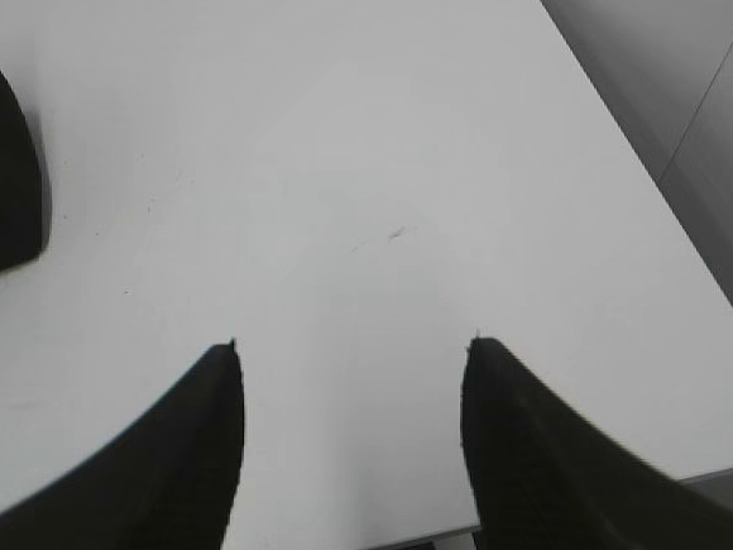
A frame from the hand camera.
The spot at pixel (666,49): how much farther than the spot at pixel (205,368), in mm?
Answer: About 310 mm
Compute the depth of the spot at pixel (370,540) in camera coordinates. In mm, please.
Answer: About 276 mm
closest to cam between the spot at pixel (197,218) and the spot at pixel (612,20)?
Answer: The spot at pixel (197,218)
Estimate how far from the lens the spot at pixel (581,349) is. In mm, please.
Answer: About 312 mm
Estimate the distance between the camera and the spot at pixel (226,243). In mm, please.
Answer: About 359 mm
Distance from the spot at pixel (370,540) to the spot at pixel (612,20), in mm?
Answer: About 390 mm
